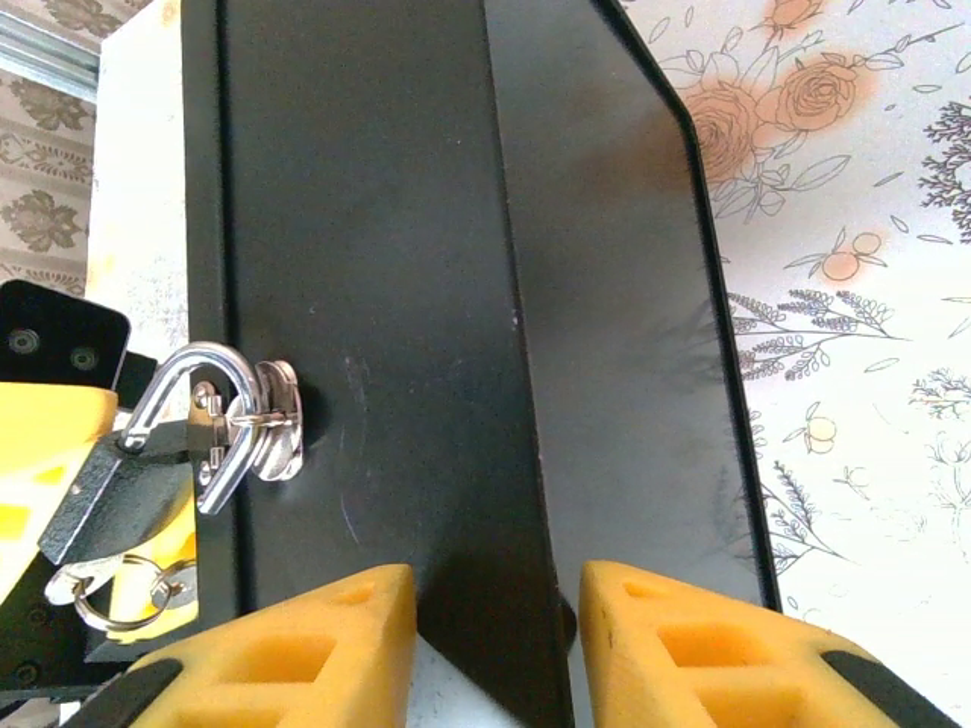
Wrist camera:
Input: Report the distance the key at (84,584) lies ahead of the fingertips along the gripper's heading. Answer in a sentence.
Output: I'd say 5.2 centimeters.
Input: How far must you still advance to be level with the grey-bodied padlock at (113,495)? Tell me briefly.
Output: Approximately 3.0 centimeters.
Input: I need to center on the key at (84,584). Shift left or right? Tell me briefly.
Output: Left, that's it.
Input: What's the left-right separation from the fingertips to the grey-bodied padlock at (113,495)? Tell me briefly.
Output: Just about 7.9 centimeters to the left.
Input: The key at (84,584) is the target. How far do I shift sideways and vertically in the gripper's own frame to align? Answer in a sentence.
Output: You'd move 11.3 centimeters to the left and 5.2 centimeters down.
